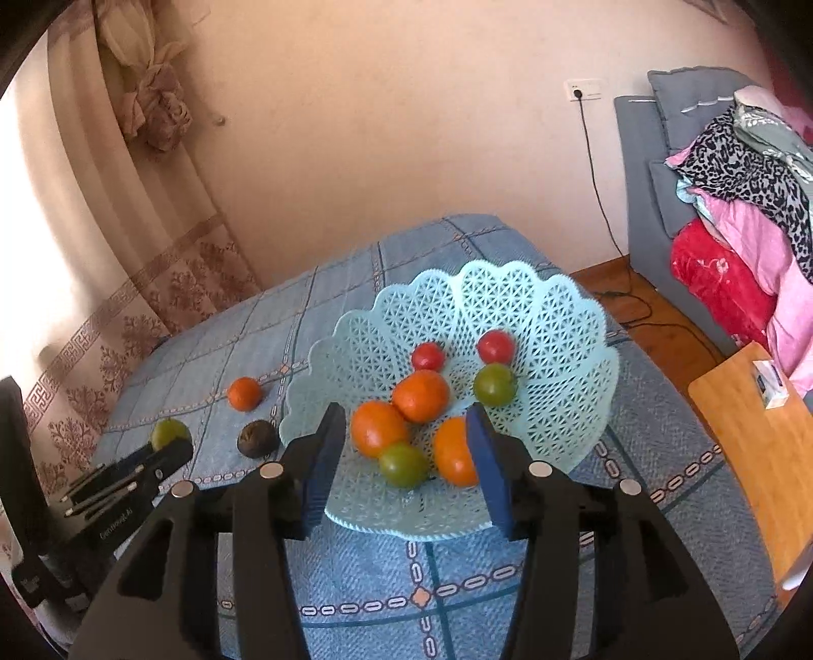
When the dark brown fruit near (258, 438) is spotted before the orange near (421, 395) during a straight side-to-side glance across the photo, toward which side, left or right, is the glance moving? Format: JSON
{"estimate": "right"}
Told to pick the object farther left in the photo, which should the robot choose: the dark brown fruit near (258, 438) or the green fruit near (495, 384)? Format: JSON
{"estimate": "the dark brown fruit"}
